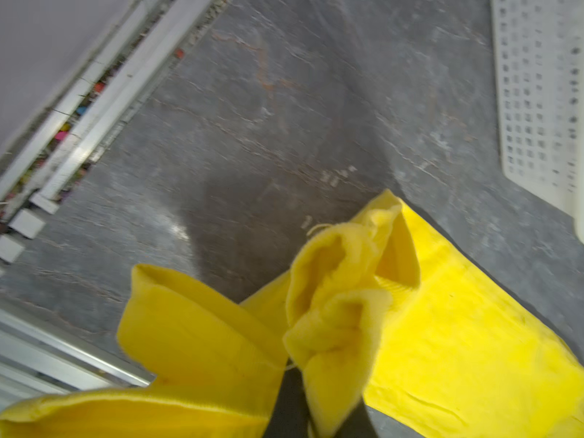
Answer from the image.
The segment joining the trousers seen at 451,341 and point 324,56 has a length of 14.2 inches.
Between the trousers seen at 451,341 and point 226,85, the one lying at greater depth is the trousers seen at 451,341.
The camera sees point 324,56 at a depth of 8.4 inches.
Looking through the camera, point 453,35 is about 8.6 inches away.
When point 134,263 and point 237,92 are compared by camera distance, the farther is point 134,263.
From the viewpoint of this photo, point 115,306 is 10.1 inches away.
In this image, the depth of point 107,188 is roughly 8.8 inches.
